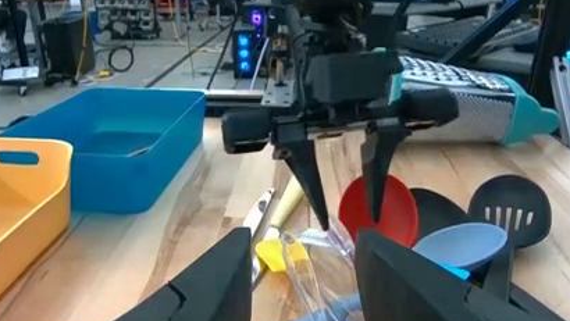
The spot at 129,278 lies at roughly 34 centimeters from the camera.
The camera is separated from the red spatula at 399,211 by 36 centimeters.
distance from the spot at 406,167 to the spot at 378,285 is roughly 43 centimeters
